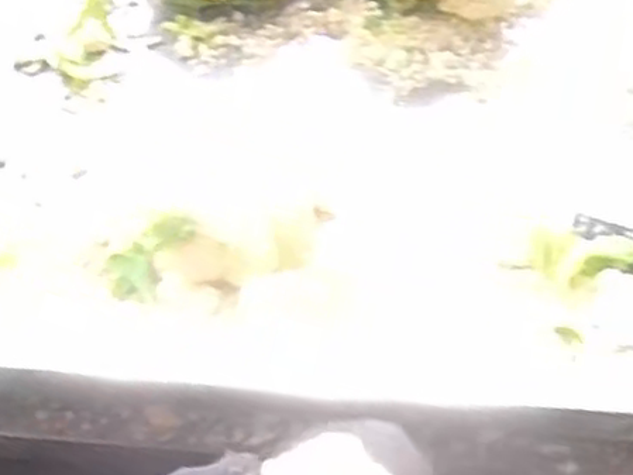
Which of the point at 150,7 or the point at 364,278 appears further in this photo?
the point at 150,7

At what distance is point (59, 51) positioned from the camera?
0.818 m

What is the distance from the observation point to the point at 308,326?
0.607m

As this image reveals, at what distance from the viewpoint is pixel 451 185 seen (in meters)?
0.756

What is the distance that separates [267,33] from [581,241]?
1.149 ft

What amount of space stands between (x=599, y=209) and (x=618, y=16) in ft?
0.908

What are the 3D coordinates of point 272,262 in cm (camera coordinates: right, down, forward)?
(-3.1, 1.7, 62.0)

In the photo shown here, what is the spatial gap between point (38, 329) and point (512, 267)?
0.347 metres

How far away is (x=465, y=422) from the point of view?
57.3 centimetres

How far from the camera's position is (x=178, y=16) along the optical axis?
34.05 inches

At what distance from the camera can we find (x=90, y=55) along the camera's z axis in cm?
81.4

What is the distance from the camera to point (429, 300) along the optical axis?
65.1cm

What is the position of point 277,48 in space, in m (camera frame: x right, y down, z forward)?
(-0.038, -0.179, 0.853)

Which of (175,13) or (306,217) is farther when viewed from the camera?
(175,13)

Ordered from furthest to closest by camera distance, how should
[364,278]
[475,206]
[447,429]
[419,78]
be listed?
[419,78]
[475,206]
[364,278]
[447,429]

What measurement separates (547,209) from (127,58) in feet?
1.290

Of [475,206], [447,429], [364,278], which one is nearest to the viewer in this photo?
[447,429]

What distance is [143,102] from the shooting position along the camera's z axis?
0.793 metres

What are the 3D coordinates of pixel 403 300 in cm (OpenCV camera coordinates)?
(6.0, 4.4, 64.3)

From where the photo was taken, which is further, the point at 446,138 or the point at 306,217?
the point at 446,138

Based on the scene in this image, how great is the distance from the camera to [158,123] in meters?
0.777

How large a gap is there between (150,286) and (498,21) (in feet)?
1.562

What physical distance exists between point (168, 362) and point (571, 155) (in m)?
0.402
